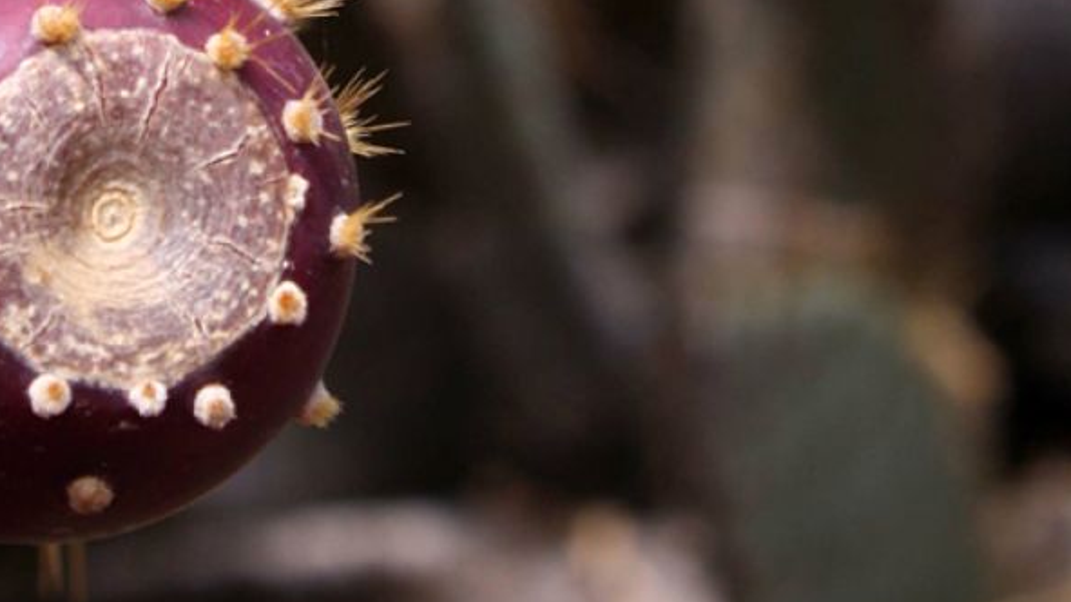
> Depth of the circular navel depression at (122, 209) from the viewer? Measure in centimetres.
26.0 cm
